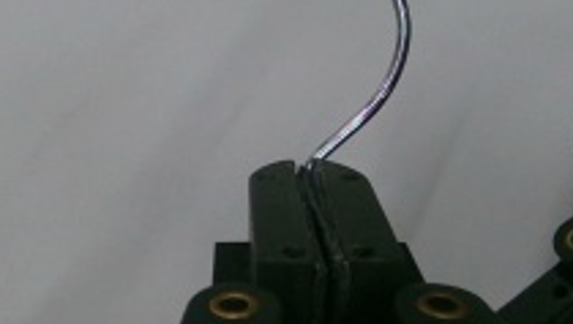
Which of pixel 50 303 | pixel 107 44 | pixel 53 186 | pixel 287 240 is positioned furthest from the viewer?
pixel 107 44

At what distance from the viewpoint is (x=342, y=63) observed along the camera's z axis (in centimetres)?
21.5

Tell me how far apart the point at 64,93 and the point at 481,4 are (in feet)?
0.523

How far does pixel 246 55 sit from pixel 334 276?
0.486 feet

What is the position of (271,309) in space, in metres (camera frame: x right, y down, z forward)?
(-0.002, 0.018, 0.071)

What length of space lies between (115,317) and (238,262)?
88 millimetres

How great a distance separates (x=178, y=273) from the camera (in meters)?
0.171

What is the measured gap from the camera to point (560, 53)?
8.65 inches

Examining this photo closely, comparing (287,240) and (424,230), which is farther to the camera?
(424,230)

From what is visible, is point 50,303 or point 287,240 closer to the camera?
point 287,240

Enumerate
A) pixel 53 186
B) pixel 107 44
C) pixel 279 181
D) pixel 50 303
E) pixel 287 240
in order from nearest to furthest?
pixel 287 240, pixel 279 181, pixel 50 303, pixel 53 186, pixel 107 44

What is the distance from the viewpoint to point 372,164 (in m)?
0.193

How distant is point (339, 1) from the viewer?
0.232 m

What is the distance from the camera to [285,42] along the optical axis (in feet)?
0.723

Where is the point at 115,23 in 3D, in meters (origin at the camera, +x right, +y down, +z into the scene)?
(-0.066, -0.053, 0.224)

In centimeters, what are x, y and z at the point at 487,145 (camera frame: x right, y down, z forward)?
(6.5, -0.5, 19.8)

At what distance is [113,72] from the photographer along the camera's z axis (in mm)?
211

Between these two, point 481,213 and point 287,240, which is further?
point 481,213

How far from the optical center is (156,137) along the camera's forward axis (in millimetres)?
196

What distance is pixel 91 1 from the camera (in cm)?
23.0

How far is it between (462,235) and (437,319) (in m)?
0.116

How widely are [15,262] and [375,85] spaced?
0.433 feet

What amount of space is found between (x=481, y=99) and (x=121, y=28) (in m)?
0.133
